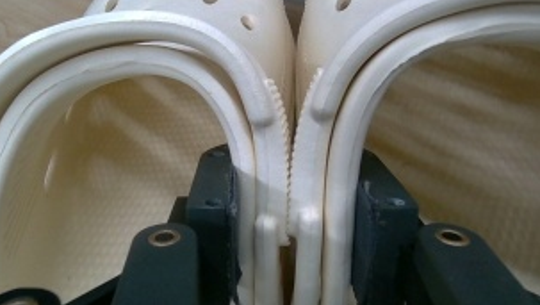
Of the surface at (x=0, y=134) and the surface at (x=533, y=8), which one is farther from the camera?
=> surface at (x=0, y=134)
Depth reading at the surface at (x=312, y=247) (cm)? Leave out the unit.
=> 8.6
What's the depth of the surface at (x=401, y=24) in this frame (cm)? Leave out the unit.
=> 7.9
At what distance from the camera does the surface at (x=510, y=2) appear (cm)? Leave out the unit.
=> 7.6
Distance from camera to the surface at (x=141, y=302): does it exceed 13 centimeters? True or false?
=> False
